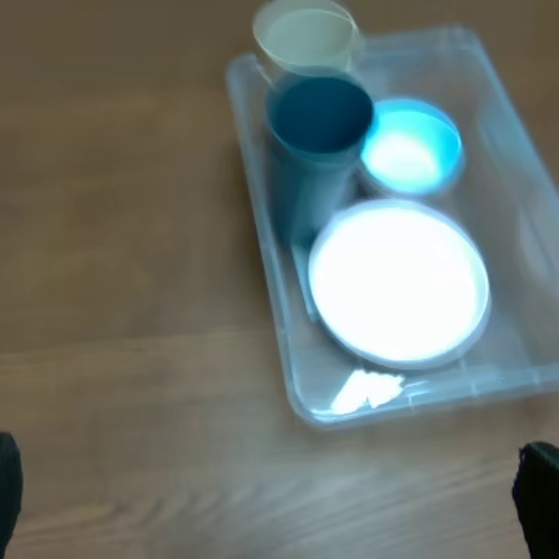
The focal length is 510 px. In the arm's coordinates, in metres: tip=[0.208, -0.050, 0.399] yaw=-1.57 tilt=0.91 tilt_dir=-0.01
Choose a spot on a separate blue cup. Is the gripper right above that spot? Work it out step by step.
Separate blue cup: at (319, 106)
Spot straight below the gripper: (268, 511)
Offset right in the image ≈ 0.042 m
Offset up in the image ≈ 0.324 m
Image right, in the arm's axes = (cos(yaw), sin(yaw)) = (cos(-1.57), sin(-1.57)) = (0.001, -1.000)
Image up, in the arm's axes = (-sin(yaw), cos(yaw)) = (1.000, 0.001)
Move = offset right * image right + offset up * image up = 0.042 * (0.001, -1.000) + 0.324 * (1.000, 0.001) = (0.324, -0.042) m
New position = tip + move = (0.208, -0.050) + (0.324, -0.042) = (0.532, -0.092) m
Length of the move = sqrt(0.324^2 + (-0.042)^2) = 0.327 m
Lined up (within 0.02 m)? 0.327 >= 0.02, so no
